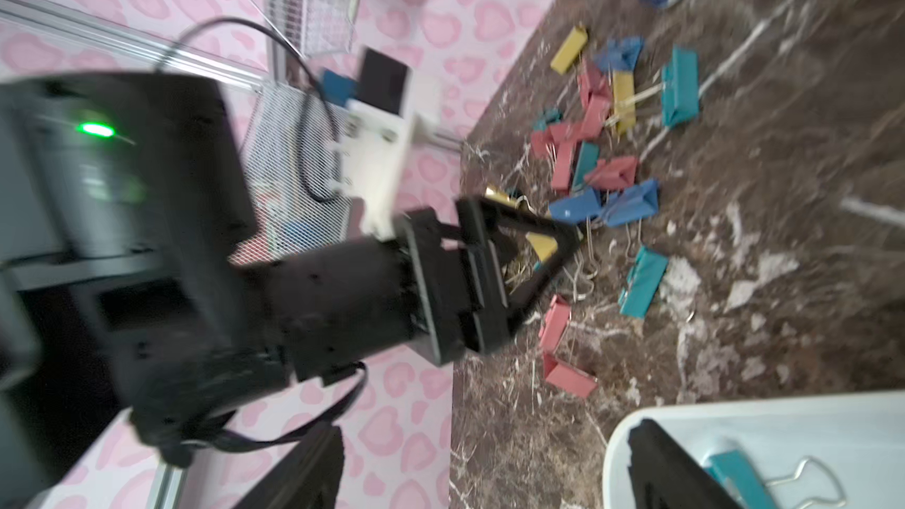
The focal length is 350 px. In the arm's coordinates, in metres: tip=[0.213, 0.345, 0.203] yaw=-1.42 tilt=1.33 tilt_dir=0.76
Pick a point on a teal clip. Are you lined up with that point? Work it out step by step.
Teal clip: at (743, 483)
Going straight down, the gripper lands at: (865, 439)
Gap right in the picture ~ -0.055 m
Gap up in the picture ~ -0.020 m
Picture right, in the arm's axes = (cos(yaw), sin(yaw)) = (cos(-1.42), sin(-1.42)) = (0.150, -0.989)
Picture up, in the arm's axes = (-sin(yaw), cos(yaw)) = (0.989, 0.150)
Move = gap right * picture right + gap up * picture up = -0.055 * (0.150, -0.989) + (-0.020) * (0.989, 0.150) = (-0.028, 0.051) m
Goal = tip + move = (0.213, 0.345) + (-0.028, 0.051) = (0.185, 0.396) m
Length of the move = sqrt((-0.028)**2 + 0.051**2) = 0.058 m
Lined up (within 0.02 m)? 0.058 >= 0.02, so no
